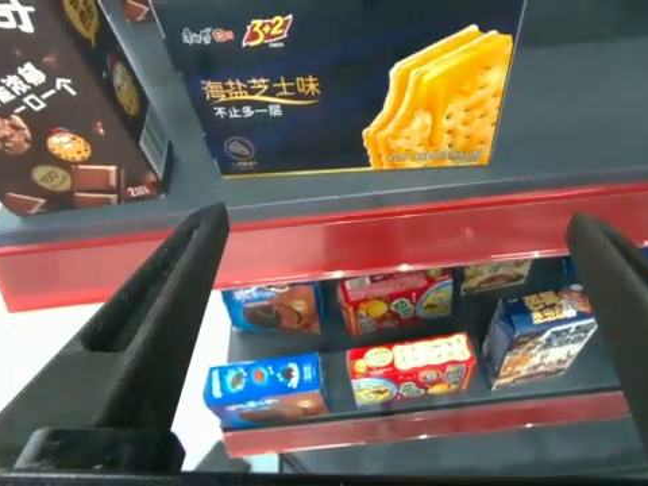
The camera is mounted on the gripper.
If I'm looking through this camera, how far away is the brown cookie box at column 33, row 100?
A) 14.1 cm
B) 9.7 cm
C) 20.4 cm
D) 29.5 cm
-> C
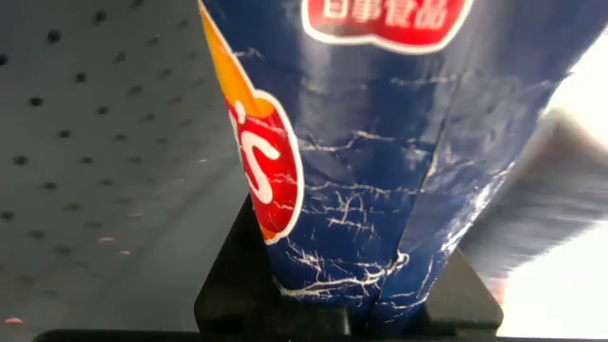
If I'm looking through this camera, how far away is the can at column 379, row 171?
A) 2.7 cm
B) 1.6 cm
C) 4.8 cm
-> C
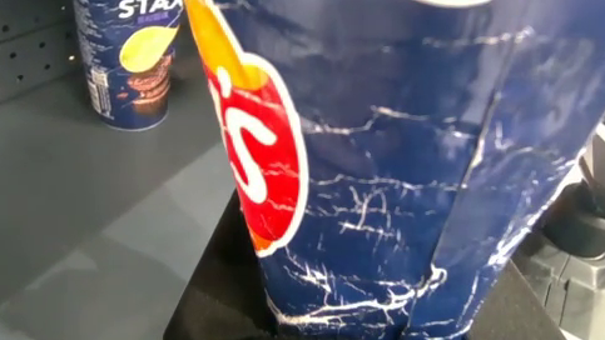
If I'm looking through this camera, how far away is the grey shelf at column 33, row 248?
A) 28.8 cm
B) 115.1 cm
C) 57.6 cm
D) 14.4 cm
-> A
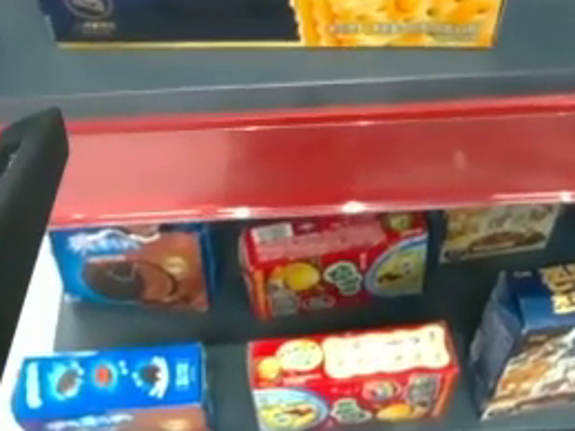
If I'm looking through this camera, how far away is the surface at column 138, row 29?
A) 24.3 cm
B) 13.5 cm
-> A
